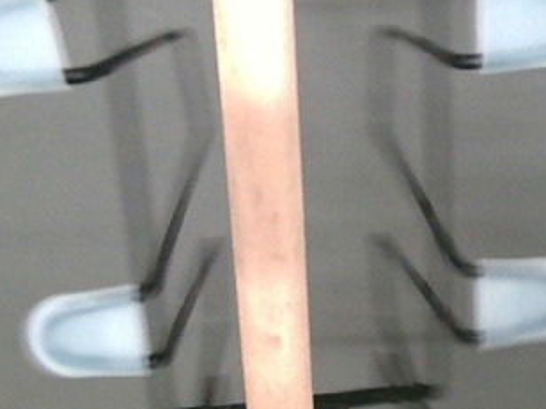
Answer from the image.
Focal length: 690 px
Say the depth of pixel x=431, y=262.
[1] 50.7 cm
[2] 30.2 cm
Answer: 1
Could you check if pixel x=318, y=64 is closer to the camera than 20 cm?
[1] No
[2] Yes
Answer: 1
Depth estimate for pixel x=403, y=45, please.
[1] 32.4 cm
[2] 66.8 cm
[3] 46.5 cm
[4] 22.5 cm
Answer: 3
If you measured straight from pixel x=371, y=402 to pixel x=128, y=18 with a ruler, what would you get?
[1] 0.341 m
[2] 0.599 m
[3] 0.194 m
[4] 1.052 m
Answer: 1
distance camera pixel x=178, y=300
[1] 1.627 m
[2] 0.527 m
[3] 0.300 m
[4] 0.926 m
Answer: 2
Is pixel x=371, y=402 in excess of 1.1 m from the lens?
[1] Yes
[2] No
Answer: 2
